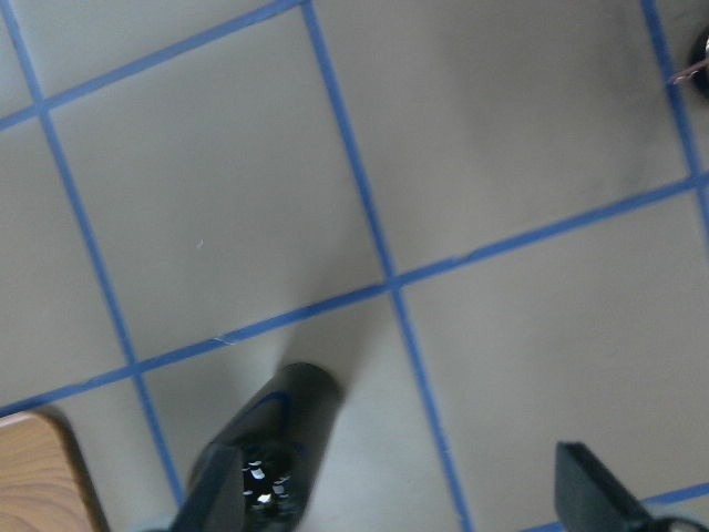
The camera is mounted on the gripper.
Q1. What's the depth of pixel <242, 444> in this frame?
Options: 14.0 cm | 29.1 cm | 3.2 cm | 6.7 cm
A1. 29.1 cm

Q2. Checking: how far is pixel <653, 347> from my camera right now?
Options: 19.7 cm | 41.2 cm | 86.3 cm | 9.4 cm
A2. 41.2 cm

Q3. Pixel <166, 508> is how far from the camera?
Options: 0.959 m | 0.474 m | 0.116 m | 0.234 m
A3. 0.474 m

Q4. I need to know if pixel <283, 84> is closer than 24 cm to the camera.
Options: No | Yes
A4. No

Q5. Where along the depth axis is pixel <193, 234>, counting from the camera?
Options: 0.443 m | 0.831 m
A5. 0.443 m

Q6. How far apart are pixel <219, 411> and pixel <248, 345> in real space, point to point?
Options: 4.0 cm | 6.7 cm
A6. 6.7 cm

